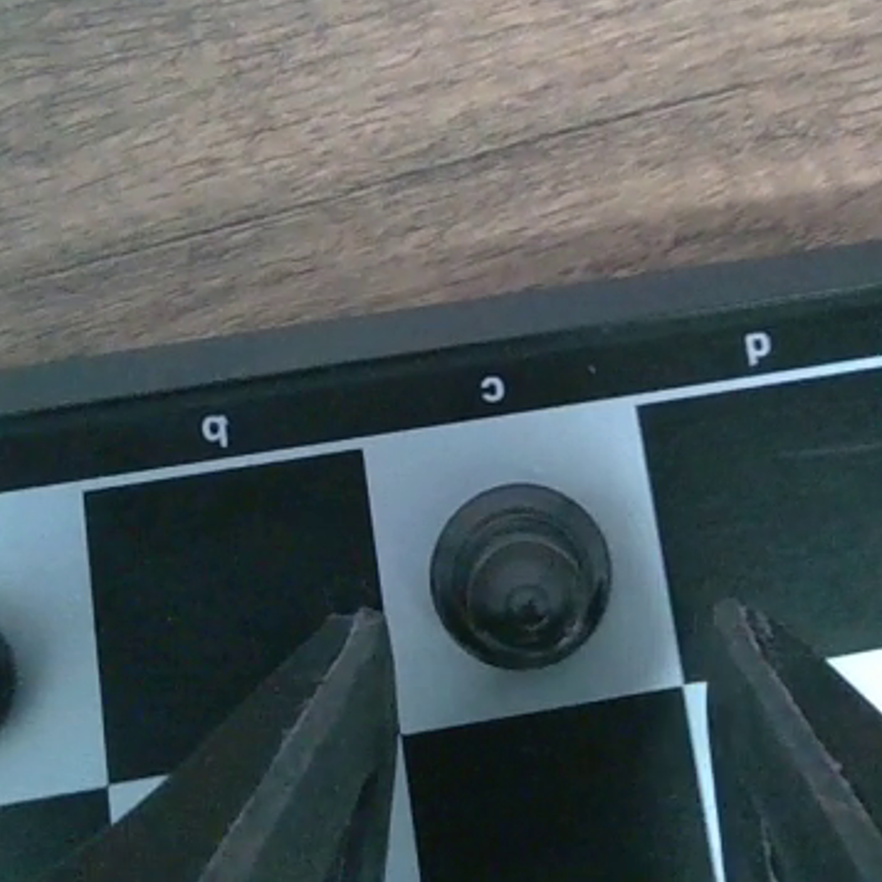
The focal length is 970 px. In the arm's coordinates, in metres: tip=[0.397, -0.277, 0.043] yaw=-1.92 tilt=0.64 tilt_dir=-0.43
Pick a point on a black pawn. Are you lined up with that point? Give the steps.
Black pawn: pixel (520, 574)
Where the gripper would land if it went straight down: (550, 660)
Offset right in the picture ≈ -0.003 m
Offset up in the picture ≈ 0.009 m
Picture right, in the arm's axes = (cos(yaw), sin(yaw)) = (cos(-1.92), sin(-1.92)) = (-0.342, -0.940)
Picture up, in the arm's axes = (-sin(yaw), cos(yaw)) = (0.940, -0.342)
Move = offset right × picture right + offset up × picture up = -0.003 × (-0.342, -0.940) + 0.009 × (0.940, -0.342) = (0.009, 0.000) m
Target = tip + move = (0.397, -0.277) + (0.009, 0.000) = (0.406, -0.277) m
Distance to move = √(0.009² + 0.000²) = 0.009 m
Lined up (within 0.02 m)? 0.009 < 0.02, so yes
